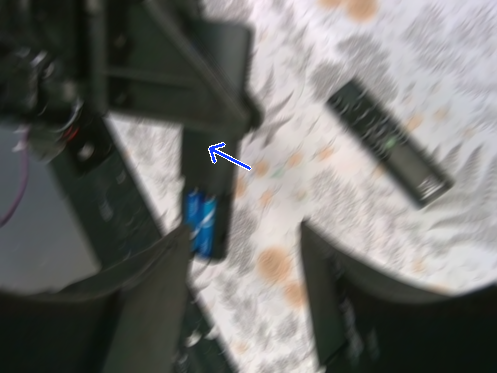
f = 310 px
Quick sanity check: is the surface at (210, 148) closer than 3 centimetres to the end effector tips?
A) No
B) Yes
A
